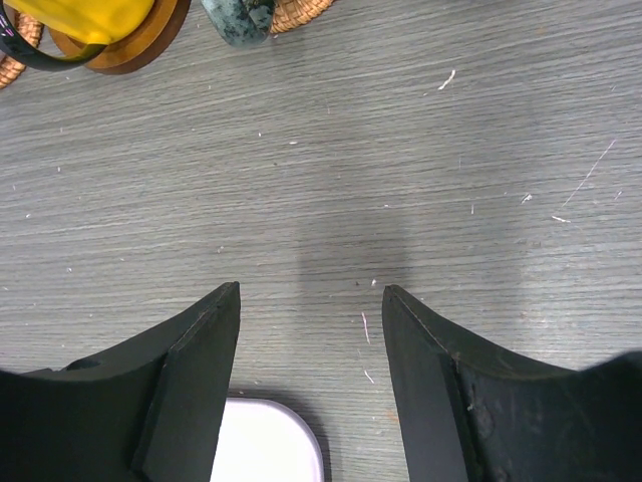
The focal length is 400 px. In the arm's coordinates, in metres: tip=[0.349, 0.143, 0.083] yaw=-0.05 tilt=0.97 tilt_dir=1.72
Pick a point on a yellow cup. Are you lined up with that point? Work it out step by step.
Yellow cup: at (98, 22)
Spot straight below the gripper: (347, 285)
Gap right in the picture ~ -0.135 m
Gap up in the picture ~ 0.149 m
Picture right, in the arm's axes = (cos(yaw), sin(yaw)) = (cos(-0.05), sin(-0.05)) = (0.999, -0.050)
Picture up, in the arm's axes = (-sin(yaw), cos(yaw)) = (0.050, 0.999)
Move = gap right * picture right + gap up * picture up = -0.135 * (0.999, -0.050) + 0.149 * (0.050, 0.999) = (-0.127, 0.156) m
New position = tip + move = (0.349, 0.143) + (-0.127, 0.156) = (0.222, 0.299) m
Length of the move = sqrt((-0.127)**2 + 0.156**2) = 0.201 m
Lined up (within 0.02 m)? 0.201 >= 0.02, so no
